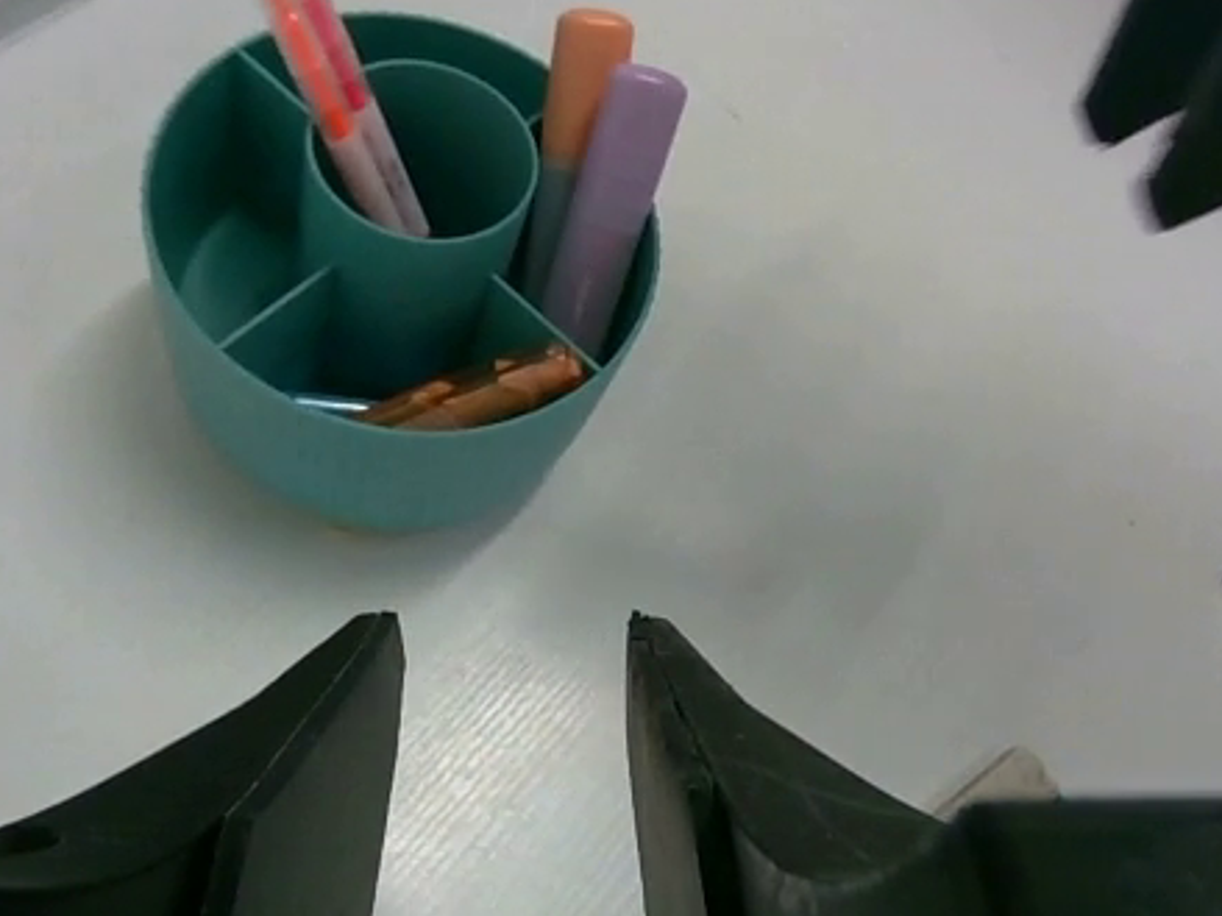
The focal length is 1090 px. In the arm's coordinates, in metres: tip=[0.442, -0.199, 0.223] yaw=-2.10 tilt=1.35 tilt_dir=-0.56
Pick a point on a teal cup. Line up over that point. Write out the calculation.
Teal cup: pixel (360, 335)
Where the gripper would land: (412, 877)
Gap right in the image ≈ -0.028 m
Gap up in the image ≈ 0.140 m
Image right, in the arm's axes = (cos(yaw), sin(yaw)) = (cos(-2.10), sin(-2.10)) = (-0.505, -0.863)
Image up, in the arm's axes = (-sin(yaw), cos(yaw)) = (0.863, -0.505)
Move = gap right × image right + gap up × image up = -0.028 × (-0.505, -0.863) + 0.140 × (0.863, -0.505) = (0.135, -0.047) m
Goal = tip + move = (0.442, -0.199) + (0.135, -0.047) = (0.577, -0.246) m
Length of the move = √(0.135² + (-0.047)²) = 0.143 m
Lined up before the move (within 0.02 m)? 0.143 ≥ 0.02, so no
